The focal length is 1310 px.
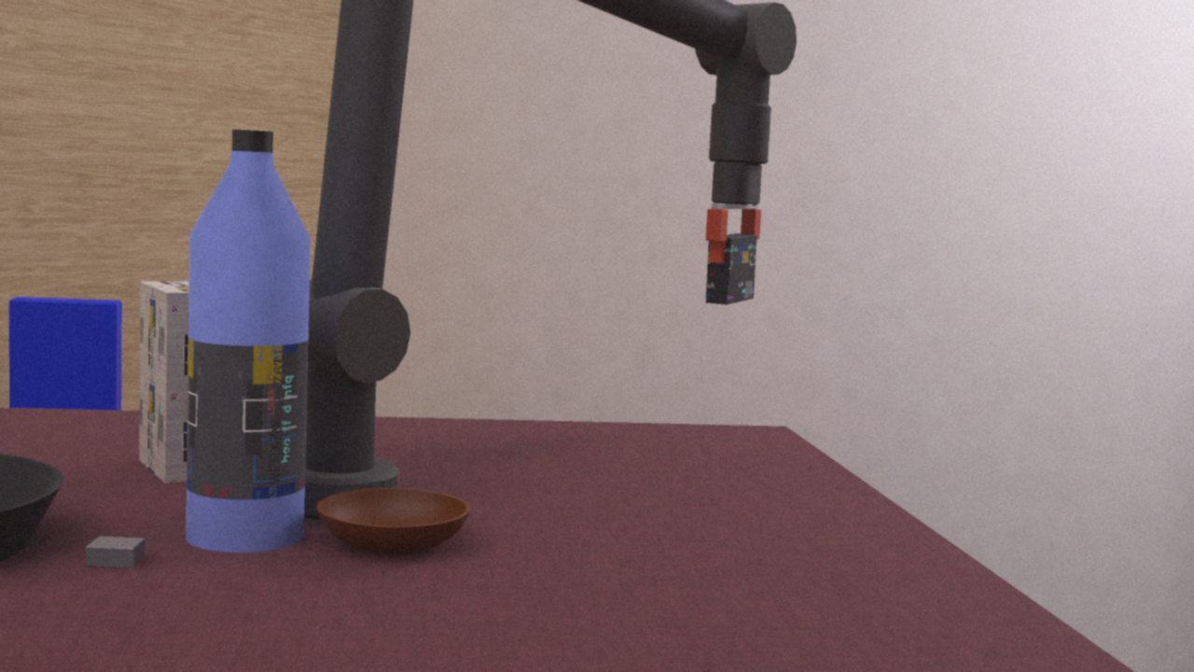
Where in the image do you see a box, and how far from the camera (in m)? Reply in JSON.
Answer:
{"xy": [732, 272], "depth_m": 1.457}

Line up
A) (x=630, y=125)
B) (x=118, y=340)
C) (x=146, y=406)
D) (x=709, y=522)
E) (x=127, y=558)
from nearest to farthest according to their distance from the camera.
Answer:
1. (x=127, y=558)
2. (x=709, y=522)
3. (x=146, y=406)
4. (x=118, y=340)
5. (x=630, y=125)

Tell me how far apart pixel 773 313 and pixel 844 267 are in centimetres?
24.2

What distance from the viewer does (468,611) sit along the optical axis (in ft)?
2.850

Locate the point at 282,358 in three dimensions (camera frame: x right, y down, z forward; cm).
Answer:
(-23.3, 1.7, 96.9)

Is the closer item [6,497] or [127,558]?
[127,558]

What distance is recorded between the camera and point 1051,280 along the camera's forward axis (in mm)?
3081

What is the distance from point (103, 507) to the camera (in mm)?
1077

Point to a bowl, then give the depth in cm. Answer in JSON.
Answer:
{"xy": [394, 513], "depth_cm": 105.5}

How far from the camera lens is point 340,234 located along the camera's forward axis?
106.7cm

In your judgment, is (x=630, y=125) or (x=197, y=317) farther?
(x=630, y=125)

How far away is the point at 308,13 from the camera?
4.270 metres

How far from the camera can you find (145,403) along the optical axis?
1218 mm

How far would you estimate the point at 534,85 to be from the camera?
3.951 meters

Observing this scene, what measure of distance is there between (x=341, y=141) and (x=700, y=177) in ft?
8.621

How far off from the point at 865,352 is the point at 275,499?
257.1cm

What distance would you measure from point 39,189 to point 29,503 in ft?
9.681

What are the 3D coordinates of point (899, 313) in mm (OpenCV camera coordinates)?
(765, -58, 3311)

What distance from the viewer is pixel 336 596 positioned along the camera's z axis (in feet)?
2.904
